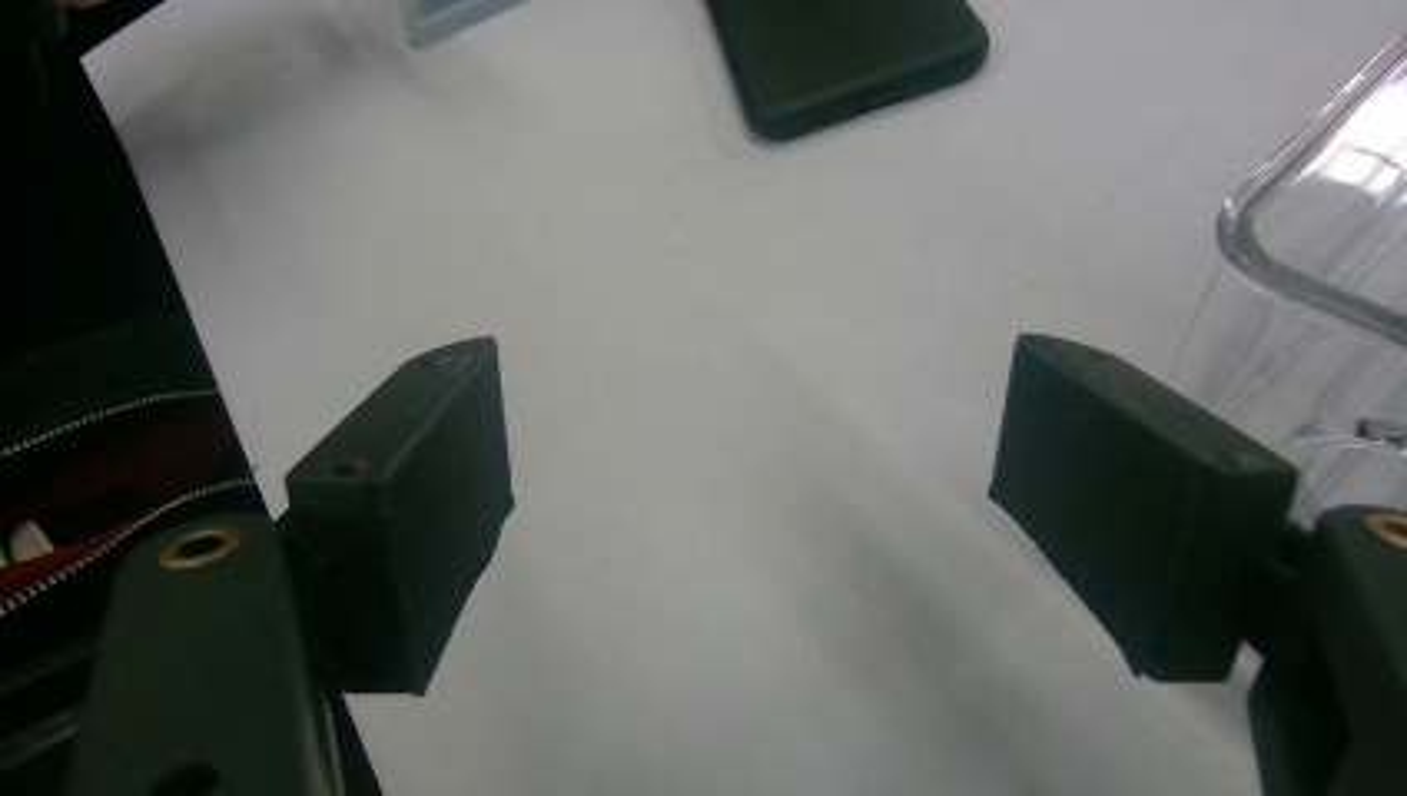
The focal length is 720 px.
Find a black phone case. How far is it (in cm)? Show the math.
Pixel: (834, 58)
Edge pixels: (731, 71), (973, 71)
Size in pixels = 973 − 731 = 242 px
Real size ≈ 7.7 cm
Distance = focal length × real size ÷ size in pixels = 720 × 7.7 ÷ 242 = 22.9 cm
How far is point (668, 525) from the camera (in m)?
0.17
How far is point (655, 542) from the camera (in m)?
0.17
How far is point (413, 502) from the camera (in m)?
0.07
